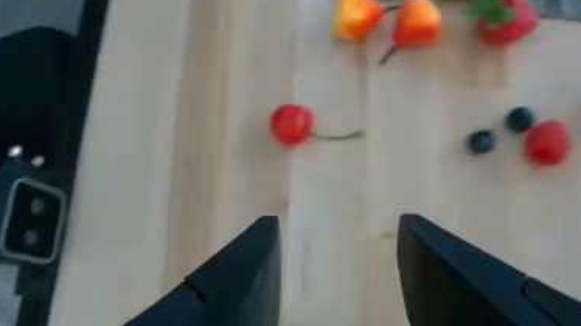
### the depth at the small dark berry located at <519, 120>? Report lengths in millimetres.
About 293 millimetres.

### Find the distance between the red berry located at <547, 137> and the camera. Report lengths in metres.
Estimated at 0.278 metres.

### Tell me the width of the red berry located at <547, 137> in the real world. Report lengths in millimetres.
24 millimetres wide.

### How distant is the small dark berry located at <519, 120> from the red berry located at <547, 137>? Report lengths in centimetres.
Estimated: 2.0 centimetres.

